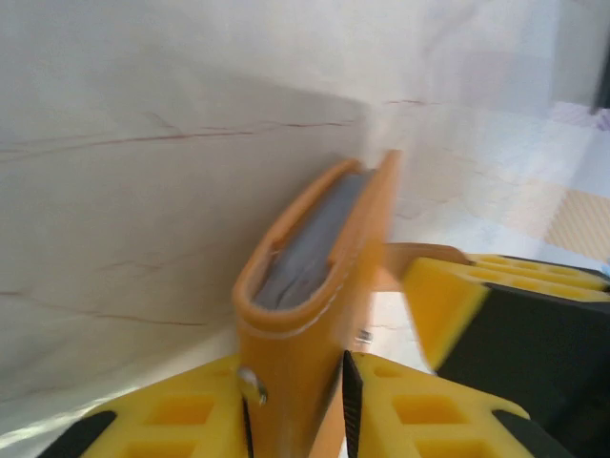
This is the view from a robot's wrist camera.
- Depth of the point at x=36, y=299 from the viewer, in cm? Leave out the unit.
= 6.6
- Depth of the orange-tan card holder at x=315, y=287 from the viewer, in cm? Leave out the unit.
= 7.5
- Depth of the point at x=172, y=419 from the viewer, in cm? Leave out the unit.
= 6.9
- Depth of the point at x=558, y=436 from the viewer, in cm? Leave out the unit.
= 10.8
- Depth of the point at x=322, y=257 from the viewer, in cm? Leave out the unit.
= 8.3
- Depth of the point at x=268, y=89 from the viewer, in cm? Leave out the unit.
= 8.5
